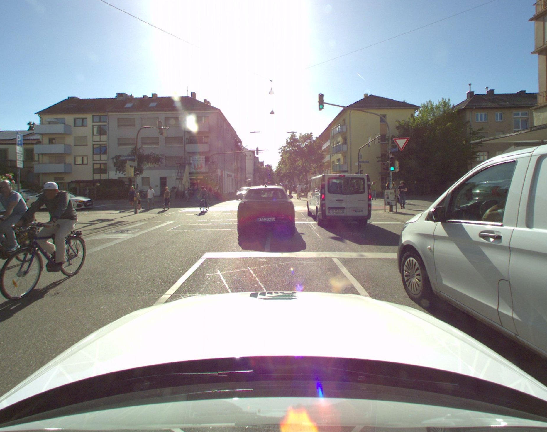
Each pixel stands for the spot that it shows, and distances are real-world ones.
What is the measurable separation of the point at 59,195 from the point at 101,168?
145 feet

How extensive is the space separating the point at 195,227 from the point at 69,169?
39648 mm

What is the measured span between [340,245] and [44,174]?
48249mm

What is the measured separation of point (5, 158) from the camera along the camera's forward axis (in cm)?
3920

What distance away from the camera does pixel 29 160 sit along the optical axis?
39.8 m

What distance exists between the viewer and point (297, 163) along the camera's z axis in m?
53.5

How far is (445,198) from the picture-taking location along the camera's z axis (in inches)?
131

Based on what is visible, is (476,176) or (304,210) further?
(304,210)

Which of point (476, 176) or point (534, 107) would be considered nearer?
point (476, 176)

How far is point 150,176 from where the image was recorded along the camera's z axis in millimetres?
39962

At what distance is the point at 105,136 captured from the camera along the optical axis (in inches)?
1557

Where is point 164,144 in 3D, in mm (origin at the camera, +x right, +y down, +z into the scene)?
(-15725, -10130, 39499)

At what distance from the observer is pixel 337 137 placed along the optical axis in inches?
1813

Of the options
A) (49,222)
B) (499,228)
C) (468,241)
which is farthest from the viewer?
(49,222)

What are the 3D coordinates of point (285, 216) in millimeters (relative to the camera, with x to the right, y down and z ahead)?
(327, -6, 8389)

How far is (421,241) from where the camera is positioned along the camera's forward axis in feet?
12.0

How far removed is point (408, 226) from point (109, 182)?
37032 mm

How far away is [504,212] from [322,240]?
5.54 m

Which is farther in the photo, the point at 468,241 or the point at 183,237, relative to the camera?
the point at 183,237

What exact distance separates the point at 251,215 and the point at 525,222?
6.60m

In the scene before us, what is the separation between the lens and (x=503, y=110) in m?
39.1

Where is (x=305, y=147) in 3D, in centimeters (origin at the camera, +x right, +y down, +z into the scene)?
(562, -1214, 4949)

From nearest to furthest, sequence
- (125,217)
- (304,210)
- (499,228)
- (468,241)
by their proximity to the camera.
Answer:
(499,228) < (468,241) < (125,217) < (304,210)
